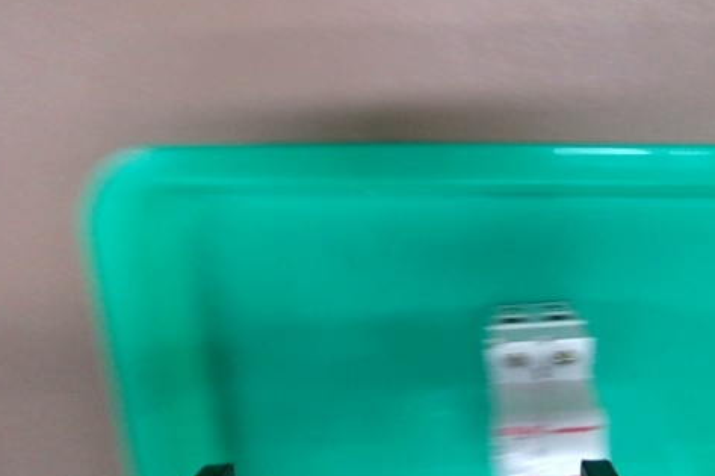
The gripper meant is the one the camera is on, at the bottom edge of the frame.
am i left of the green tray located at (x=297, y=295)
No.

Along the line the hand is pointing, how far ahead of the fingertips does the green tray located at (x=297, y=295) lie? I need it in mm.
Estimated 96 millimetres.

